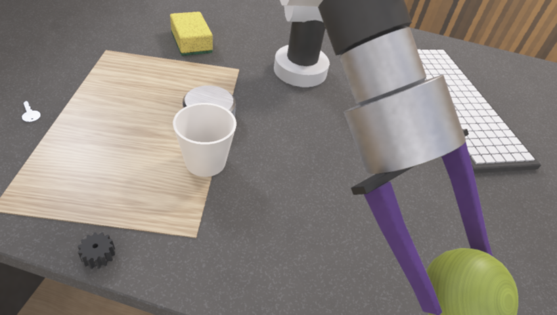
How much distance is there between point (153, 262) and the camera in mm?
486

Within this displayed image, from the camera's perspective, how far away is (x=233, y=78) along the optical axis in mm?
762

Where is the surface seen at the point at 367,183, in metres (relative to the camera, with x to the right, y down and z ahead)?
(0.064, 0.019, 0.290)

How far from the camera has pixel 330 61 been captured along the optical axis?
0.848 metres

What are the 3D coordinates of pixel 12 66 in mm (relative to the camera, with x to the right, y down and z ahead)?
(-468, -160, 712)

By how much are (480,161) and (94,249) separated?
0.582m

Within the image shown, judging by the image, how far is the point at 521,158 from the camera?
0.676 meters

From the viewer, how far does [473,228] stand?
34.9 centimetres

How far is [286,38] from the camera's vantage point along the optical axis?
893 mm

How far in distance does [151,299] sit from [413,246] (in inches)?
11.90

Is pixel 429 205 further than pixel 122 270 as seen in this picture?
Yes

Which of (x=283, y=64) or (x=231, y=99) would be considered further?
(x=283, y=64)

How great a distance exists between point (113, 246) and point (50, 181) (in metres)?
0.147

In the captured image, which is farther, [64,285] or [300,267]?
[64,285]

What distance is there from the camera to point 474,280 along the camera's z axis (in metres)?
0.301

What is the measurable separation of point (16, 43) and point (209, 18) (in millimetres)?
382

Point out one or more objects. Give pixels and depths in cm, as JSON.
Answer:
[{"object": "key", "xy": [30, 114], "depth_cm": 63.1}, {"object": "gear", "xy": [96, 250], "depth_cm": 46.7}, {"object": "sponge", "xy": [191, 33], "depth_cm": 78.2}, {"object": "cup", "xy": [204, 130], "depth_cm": 60.3}]

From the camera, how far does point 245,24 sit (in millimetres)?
915
